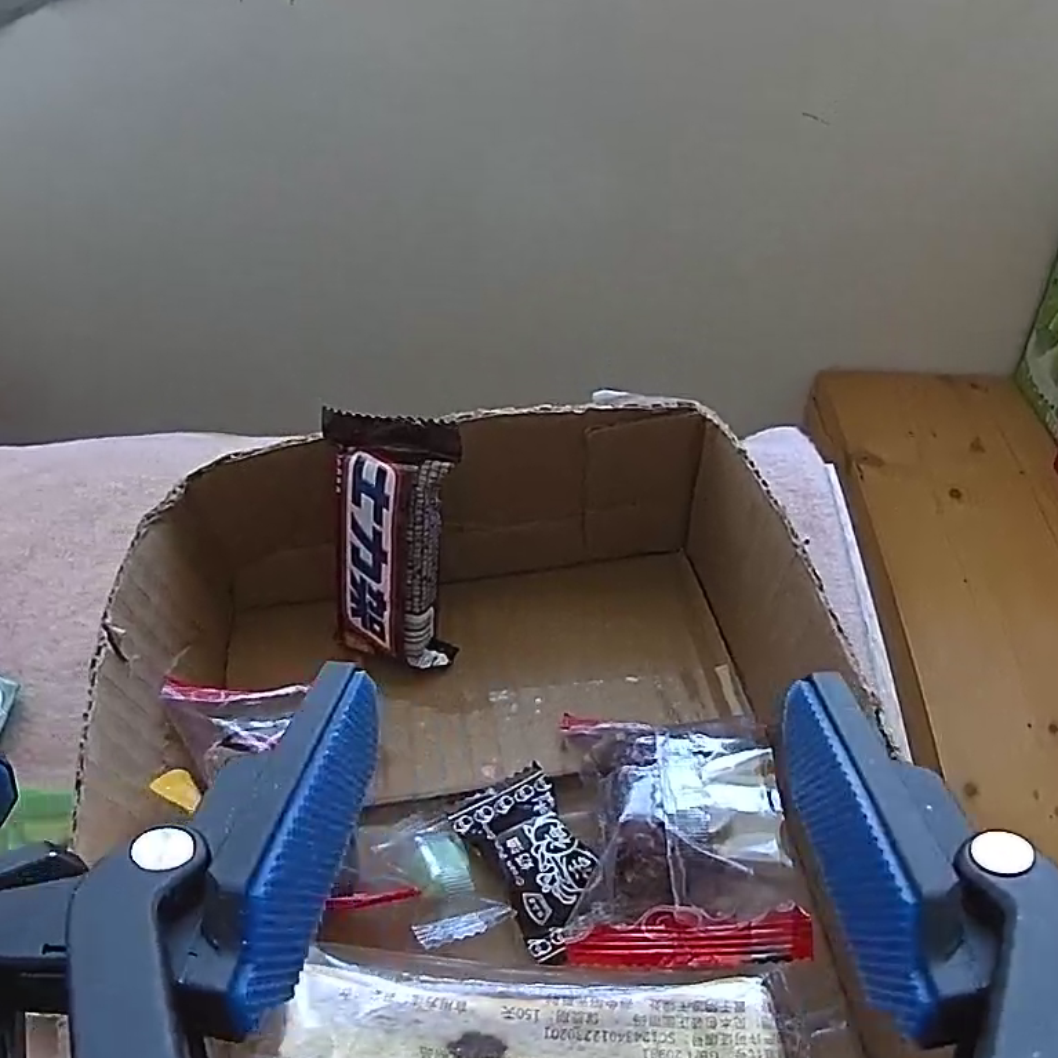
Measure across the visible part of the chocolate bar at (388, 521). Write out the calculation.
True span ≈ 6.7 cm
Opposite edges: (383, 654), (392, 418)
Apparent span = sqrt((392 - 383)^2 + (654 - 418)^2) = 236 px
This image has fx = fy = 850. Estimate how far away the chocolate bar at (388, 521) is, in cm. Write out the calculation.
Distance from the camera = focal length * true span / apparent span = 850 * 6.7 / 236 = 24.1 cm
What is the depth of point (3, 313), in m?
0.700
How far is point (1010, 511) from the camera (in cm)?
64.7
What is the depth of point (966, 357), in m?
0.769
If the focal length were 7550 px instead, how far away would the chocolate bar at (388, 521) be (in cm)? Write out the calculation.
Distance from the camera = focal length * true span / apparent span = 7550 * 6.7 / 236 = 214.3 cm
